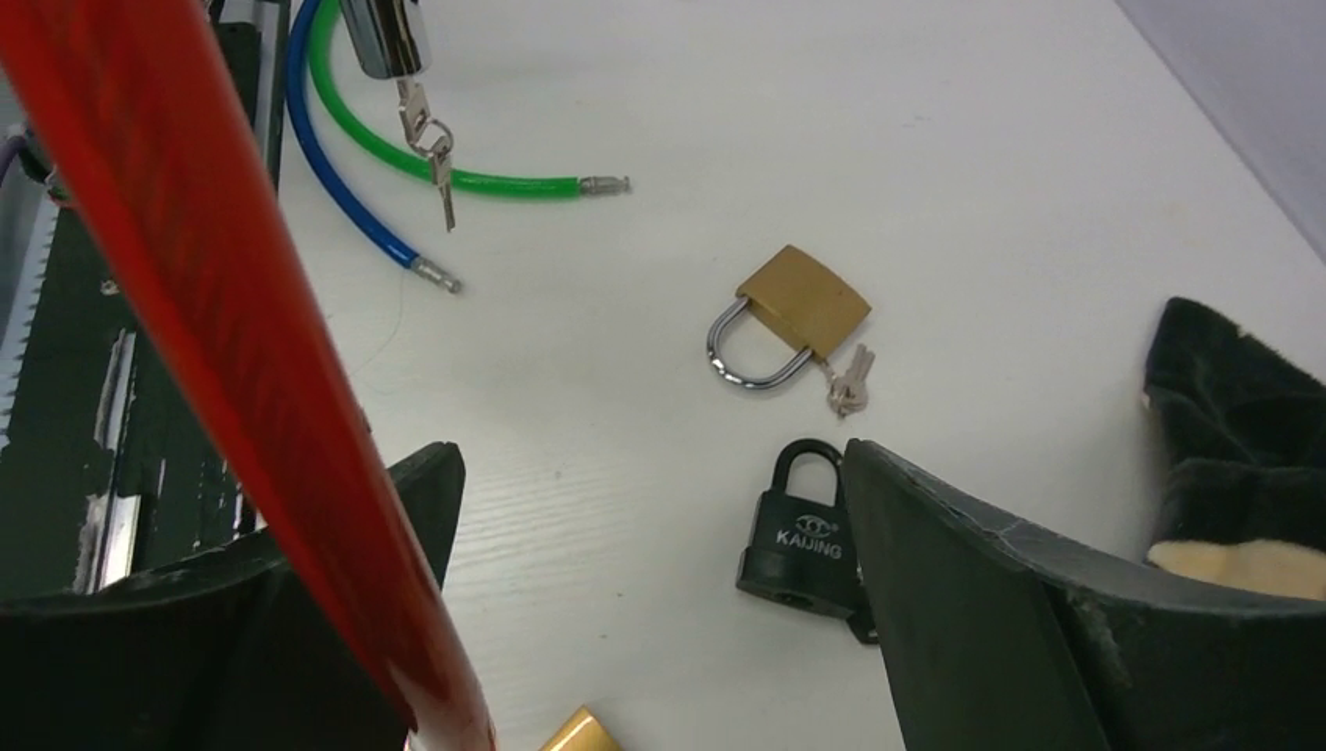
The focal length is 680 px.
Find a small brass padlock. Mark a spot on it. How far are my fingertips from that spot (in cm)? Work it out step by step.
Where the fingertips would meet: pixel (652, 454), depth ≈ 15.0 cm
Small brass padlock: pixel (793, 293), depth ≈ 40.6 cm
Ahead = object depth − fingertip depth = 40.6 − 15.0 = 25.6 cm
Right of the fingertips ≈ 8.2 cm
Down from the fingertips ≈ -6.7 cm
Total distance = √(ahead² + right² + down²) = √(25.6² + 8.2² + (-6.7)²) = 27.7 cm
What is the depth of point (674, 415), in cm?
37.9
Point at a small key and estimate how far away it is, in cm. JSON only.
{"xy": [849, 398], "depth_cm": 38.9}
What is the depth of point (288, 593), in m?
0.08
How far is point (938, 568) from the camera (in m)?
0.10
